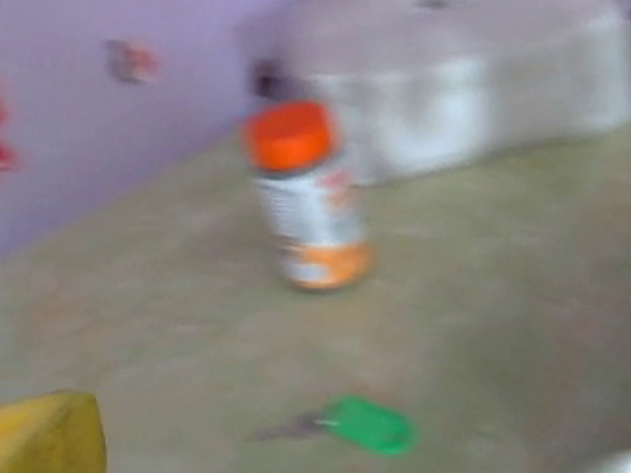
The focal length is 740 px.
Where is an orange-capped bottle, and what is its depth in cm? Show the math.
Position in the image: (304, 179)
Endpoints: (282, 105), (335, 289)
Span in the image = √((335 − 282)² + (289 − 105)²) = 191 px
True span ≈ 11.7 cm
Distance from the camera = focal length × true span / span in the image = 740 × 11.7 / 191 = 45.3 cm
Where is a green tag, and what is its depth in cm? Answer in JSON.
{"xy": [366, 424], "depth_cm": 35.3}
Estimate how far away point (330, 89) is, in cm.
53.1
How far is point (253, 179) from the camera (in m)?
0.619
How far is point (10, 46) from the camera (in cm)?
59.5
